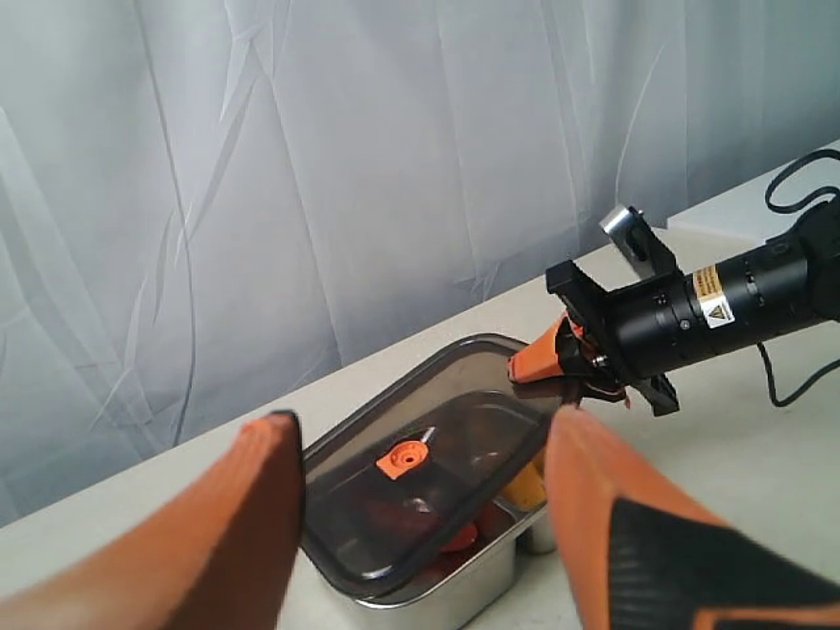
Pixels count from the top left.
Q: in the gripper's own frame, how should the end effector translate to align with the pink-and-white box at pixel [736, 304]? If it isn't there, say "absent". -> absent
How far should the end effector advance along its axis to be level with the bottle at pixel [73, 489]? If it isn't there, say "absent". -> absent
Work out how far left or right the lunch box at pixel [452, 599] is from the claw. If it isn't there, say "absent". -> Close to 1.9 centimetres to the right.
